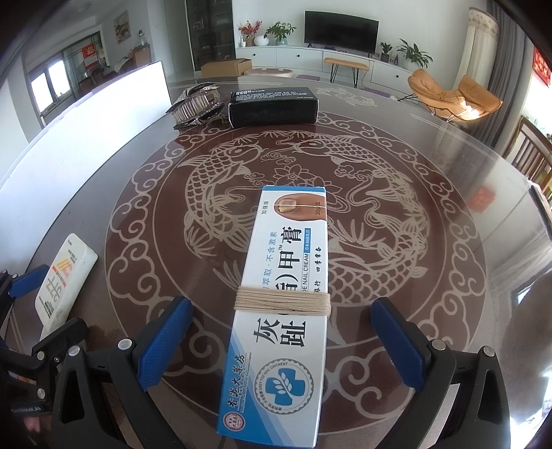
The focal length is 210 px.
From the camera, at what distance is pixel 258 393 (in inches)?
2.66

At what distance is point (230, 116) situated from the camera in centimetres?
21.9

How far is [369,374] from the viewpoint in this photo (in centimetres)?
9.2

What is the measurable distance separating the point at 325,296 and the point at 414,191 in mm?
154

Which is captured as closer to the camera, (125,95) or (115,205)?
(115,205)

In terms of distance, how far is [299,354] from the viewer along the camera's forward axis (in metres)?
0.077

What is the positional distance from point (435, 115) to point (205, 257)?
198.7cm

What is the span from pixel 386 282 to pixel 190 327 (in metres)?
0.125

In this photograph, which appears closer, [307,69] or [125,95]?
[125,95]

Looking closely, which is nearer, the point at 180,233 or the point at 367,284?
the point at 367,284

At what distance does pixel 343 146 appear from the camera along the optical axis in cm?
20.9

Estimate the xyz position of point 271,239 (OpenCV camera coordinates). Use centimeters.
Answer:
(-0.5, 0.1, 11.4)

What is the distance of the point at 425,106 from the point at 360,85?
0.959 metres

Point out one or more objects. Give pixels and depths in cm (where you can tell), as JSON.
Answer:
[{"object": "tube", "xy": [66, 276]}, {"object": "blue-and-white nail cream box", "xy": [282, 368], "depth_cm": 7.4}, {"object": "black box", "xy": [273, 105], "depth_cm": 21.4}]

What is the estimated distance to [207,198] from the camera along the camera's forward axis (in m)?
0.165

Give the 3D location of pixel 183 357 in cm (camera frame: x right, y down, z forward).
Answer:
(-5.5, 6.9, 9.7)

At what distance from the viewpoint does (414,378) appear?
54 millimetres

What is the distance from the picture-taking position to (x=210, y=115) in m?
0.239
